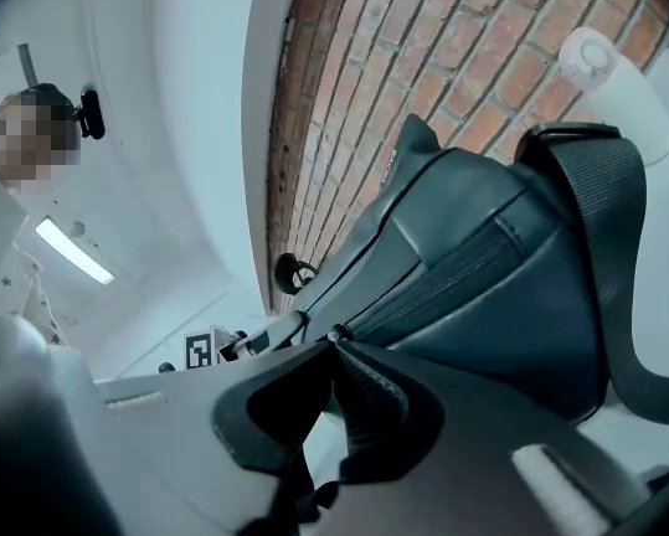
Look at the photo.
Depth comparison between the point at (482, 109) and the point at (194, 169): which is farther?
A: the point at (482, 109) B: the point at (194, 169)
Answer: B
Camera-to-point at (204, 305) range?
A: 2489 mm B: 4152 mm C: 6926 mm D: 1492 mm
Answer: A
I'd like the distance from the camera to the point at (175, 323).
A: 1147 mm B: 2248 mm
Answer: B
